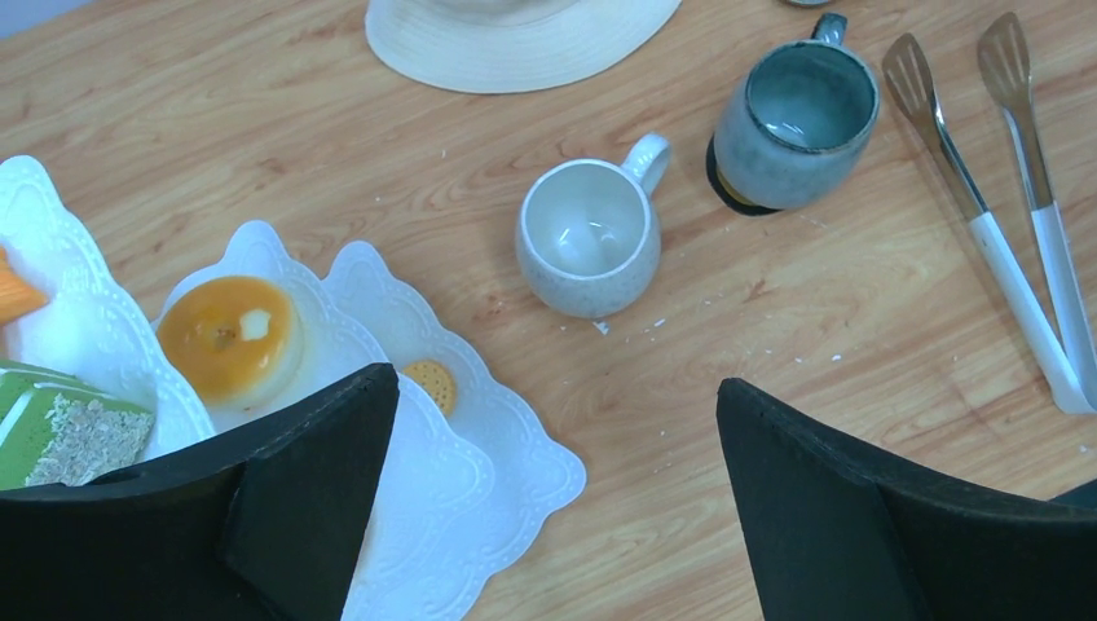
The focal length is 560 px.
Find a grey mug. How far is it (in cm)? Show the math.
Pixel: (797, 119)
Edge pixels: (755, 66), (837, 187)
Apparent size = sqrt((837 - 755)**2 + (187 - 66)**2) = 146 px
Real size ~ 9.4 cm
Distance = focal length * real size / apparent size = 560 * 9.4 / 146 = 36.1 cm
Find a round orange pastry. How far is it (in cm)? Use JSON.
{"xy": [230, 337], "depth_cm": 26.0}
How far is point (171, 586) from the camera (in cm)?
6.5
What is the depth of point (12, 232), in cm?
17.0
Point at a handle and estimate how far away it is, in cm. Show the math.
Pixel: (650, 154)
Edge pixels: (636, 180), (662, 137)
Apparent size = sqrt((662 - 636)**2 + (180 - 137)**2) = 50 px
Real size ~ 3.3 cm
Distance = focal length * real size / apparent size = 560 * 3.3 / 50 = 37.0 cm
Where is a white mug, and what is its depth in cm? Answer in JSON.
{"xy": [587, 245], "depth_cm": 41.6}
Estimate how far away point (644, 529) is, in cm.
37.6
